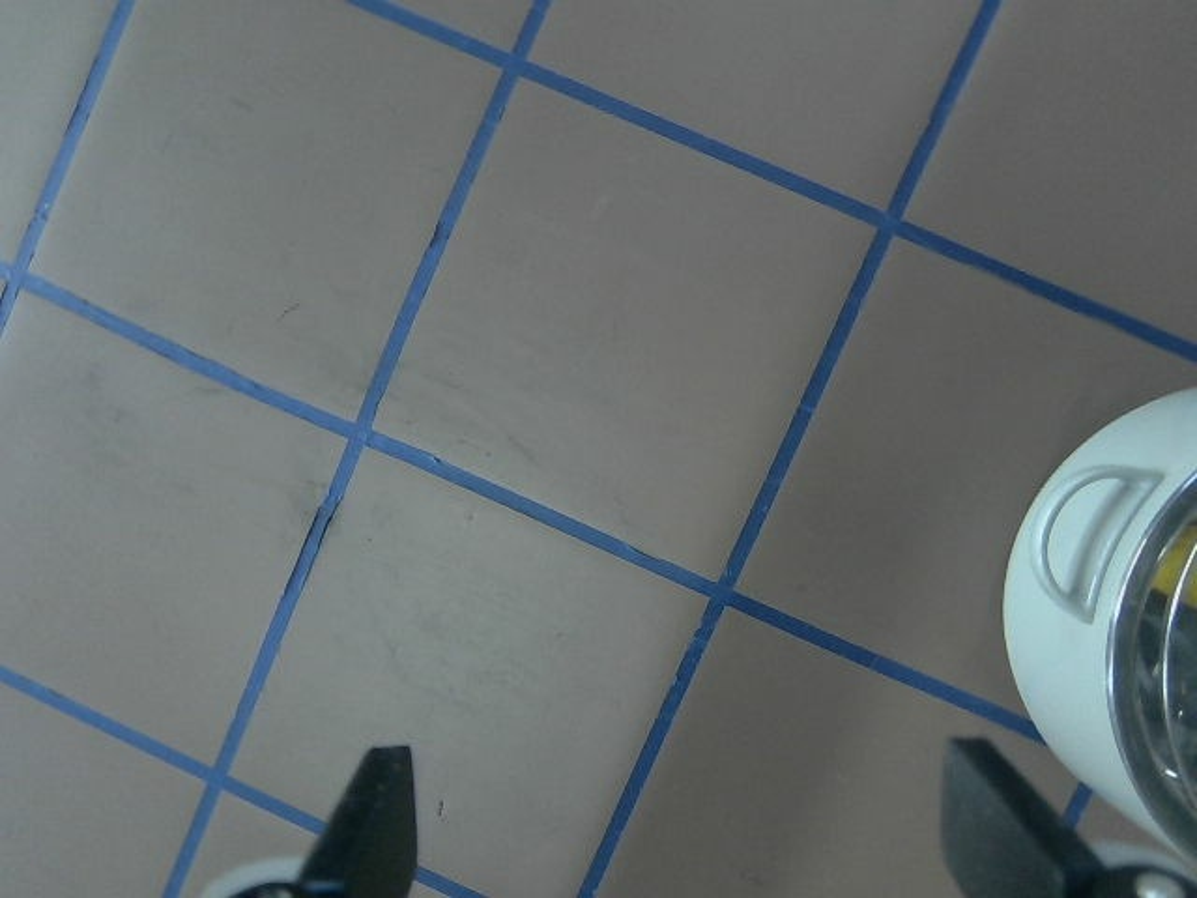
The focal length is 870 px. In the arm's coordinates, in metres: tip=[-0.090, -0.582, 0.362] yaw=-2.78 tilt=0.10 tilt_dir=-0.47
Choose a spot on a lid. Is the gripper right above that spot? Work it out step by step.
Lid: pixel (1153, 766)
Spot straight below the gripper: (666, 530)
Gap right in the picture ≈ 0.211 m
Gap up in the picture ≈ -0.087 m
Picture right, in the arm's axes = (cos(yaw), sin(yaw)) = (cos(-2.78), sin(-2.78)) = (-0.935, -0.354)
Picture up, in the arm's axes = (-sin(yaw), cos(yaw)) = (0.354, -0.935)
Move = gap right · picture right + gap up · picture up = 0.211 · (-0.935, -0.354) + (-0.087) · (0.354, -0.935) = (-0.228, 0.007) m
Goal = tip + move = (-0.090, -0.582) + (-0.228, 0.007) = (-0.318, -0.575) m
Length of the move = √((-0.228)² + 0.007²) = 0.228 m
Lined up (within 0.02 m)? 0.228 ≥ 0.02, so no
